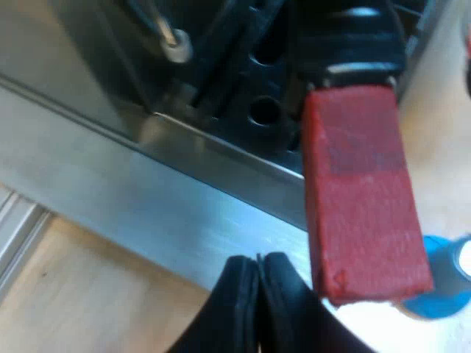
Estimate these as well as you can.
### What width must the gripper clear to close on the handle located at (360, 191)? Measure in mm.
About 21 millimeters.

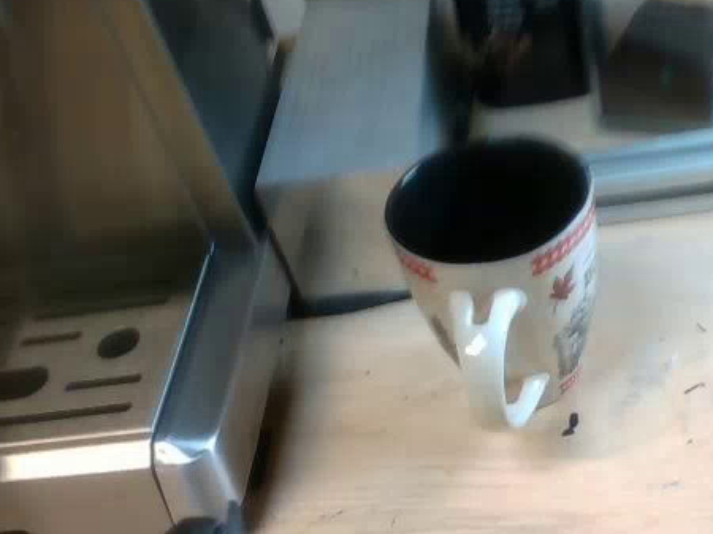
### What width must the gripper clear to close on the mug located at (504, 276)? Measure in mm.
About 75 millimeters.

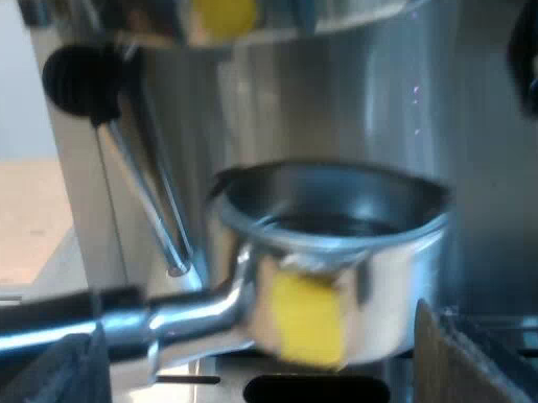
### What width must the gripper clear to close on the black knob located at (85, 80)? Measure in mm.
About 28 millimeters.

